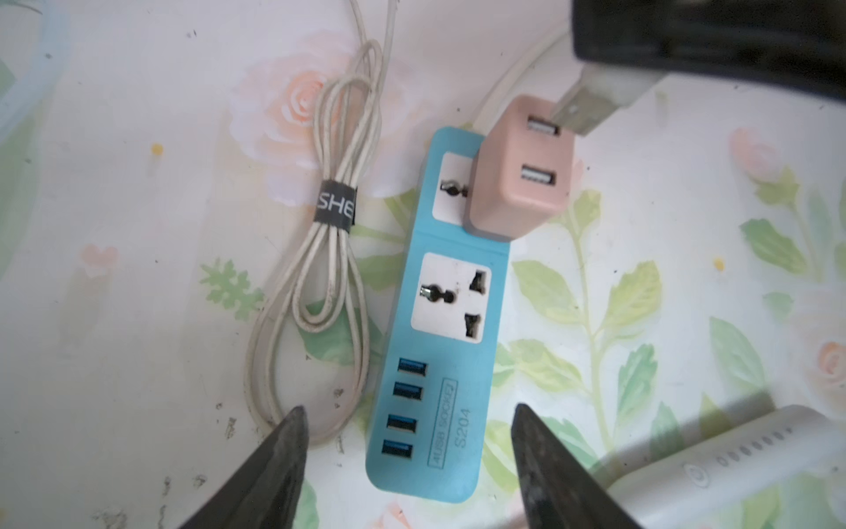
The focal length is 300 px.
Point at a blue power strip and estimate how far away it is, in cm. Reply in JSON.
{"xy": [430, 412], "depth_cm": 12.8}
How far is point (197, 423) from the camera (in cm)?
14.3
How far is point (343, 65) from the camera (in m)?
0.19
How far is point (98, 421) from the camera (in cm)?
13.8
